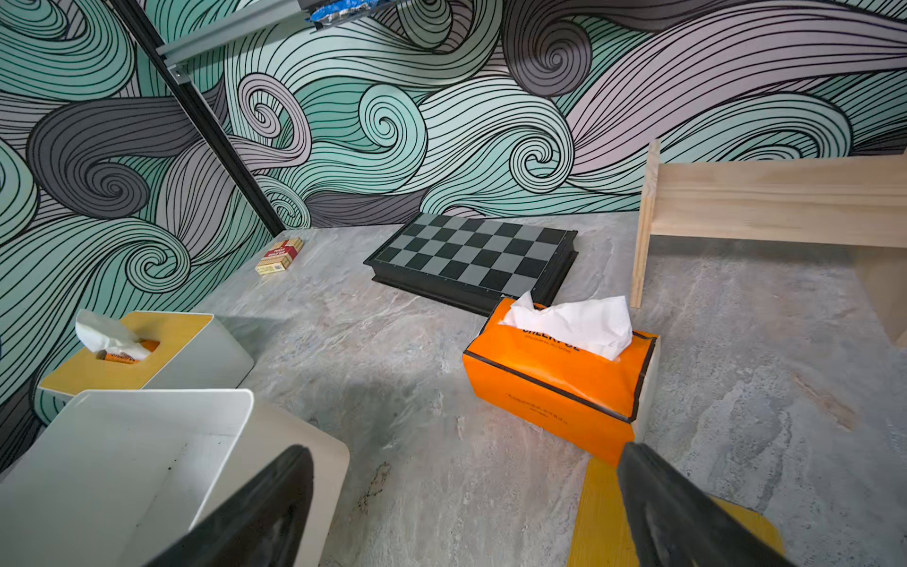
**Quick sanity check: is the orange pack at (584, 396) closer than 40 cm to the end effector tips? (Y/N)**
Y.

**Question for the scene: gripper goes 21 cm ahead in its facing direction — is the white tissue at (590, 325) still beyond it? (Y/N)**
N.

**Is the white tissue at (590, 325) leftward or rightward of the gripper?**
The lateral correction needed for the white tissue at (590, 325) is to the right.

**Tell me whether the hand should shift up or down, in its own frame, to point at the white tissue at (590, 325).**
To aim directly at the white tissue at (590, 325), the end effector must shift, in its own frame, down.

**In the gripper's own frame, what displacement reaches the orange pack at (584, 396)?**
The fingertips will meet the orange pack at (584, 396) after a gripper-frame move of 9.1 cm to the right, 9.3 cm down and 11.7 cm forward.

